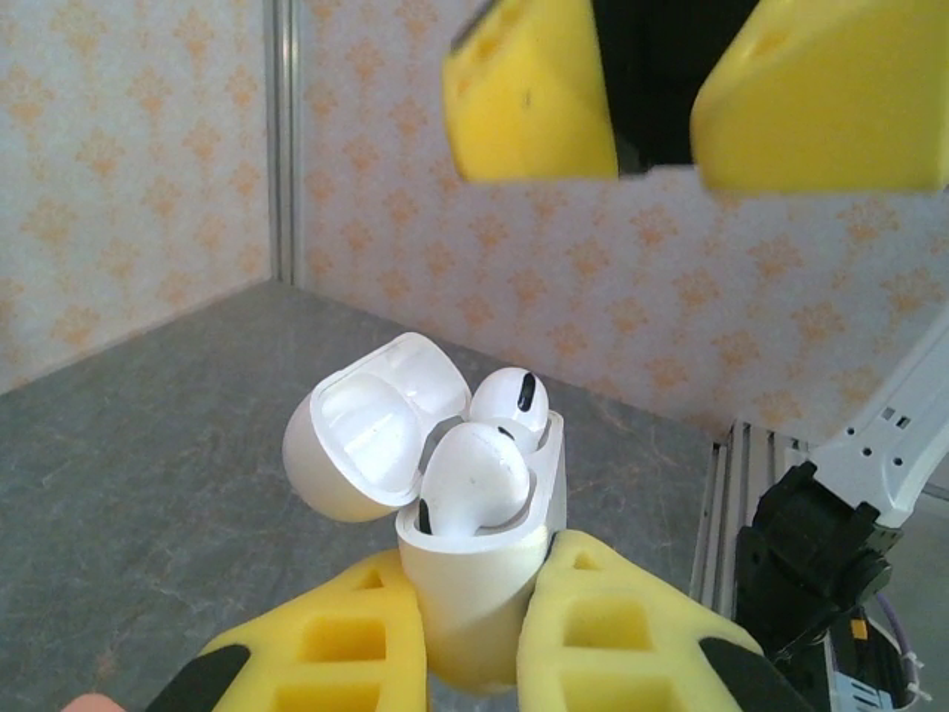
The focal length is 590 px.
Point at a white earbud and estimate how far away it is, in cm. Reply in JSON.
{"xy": [476, 481], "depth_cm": 7.8}
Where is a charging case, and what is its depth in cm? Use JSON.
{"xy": [358, 433], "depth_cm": 8.1}
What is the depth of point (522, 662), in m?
0.061
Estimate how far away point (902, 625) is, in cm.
50.0
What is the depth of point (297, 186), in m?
0.896
